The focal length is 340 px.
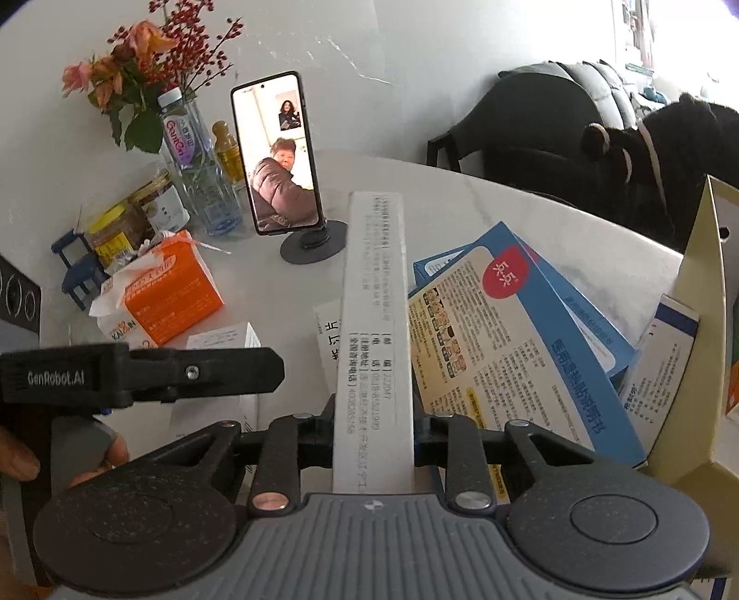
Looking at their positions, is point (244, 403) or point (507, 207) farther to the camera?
point (507, 207)

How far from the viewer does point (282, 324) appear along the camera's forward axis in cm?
30.3

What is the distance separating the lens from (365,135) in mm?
744

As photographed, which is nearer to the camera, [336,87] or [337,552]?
[337,552]

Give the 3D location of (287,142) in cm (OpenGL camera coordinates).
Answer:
(-8.1, 16.7, -28.9)

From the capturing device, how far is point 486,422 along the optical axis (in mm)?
162

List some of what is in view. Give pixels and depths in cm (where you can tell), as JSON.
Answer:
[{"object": "small blue toy chair", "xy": [76, 270]}, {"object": "round black stand", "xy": [314, 248], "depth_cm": 38.0}, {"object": "white marble table", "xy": [531, 216], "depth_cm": 35.5}, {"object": "phone", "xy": [276, 154], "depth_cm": 29.6}, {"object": "white carton", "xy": [375, 323]}, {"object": "clear bottle", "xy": [191, 152]}]

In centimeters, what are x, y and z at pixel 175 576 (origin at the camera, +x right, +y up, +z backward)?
(-2.9, -3.8, -3.4)

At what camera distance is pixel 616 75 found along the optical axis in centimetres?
152.1

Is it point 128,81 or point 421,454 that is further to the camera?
point 128,81

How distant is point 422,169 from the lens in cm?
48.6

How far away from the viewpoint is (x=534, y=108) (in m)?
0.786

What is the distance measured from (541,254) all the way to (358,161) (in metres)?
0.372

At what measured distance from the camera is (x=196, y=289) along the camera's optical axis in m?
0.308

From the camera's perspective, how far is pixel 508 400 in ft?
0.523

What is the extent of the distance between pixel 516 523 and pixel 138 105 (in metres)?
0.518

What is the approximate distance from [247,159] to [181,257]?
11.7 cm

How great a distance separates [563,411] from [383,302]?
3.80 inches
